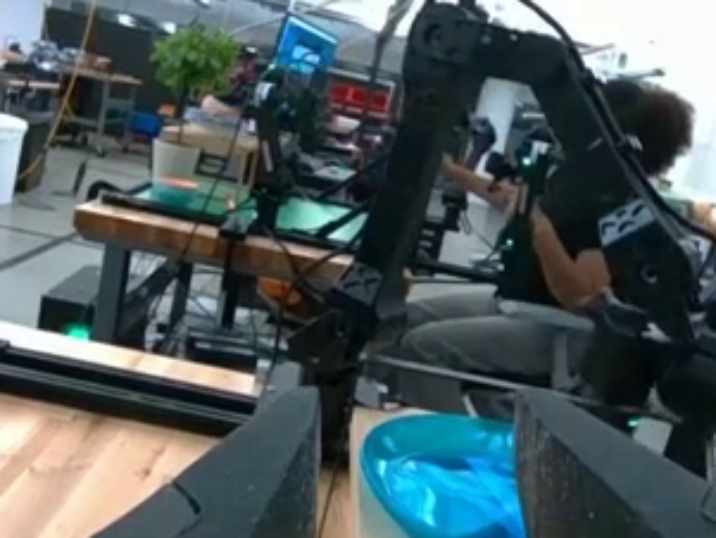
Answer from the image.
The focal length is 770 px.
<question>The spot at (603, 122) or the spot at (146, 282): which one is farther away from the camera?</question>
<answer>The spot at (146, 282).</answer>
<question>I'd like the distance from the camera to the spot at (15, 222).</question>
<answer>506.8 centimeters.</answer>
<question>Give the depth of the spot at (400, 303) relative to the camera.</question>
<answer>72.5 centimeters.</answer>
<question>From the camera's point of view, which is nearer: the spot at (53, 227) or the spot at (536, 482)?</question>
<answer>The spot at (536, 482).</answer>
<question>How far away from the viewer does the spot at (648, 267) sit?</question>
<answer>58.0 centimeters.</answer>
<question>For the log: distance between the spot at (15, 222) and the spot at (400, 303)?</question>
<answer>492.6 centimeters.</answer>
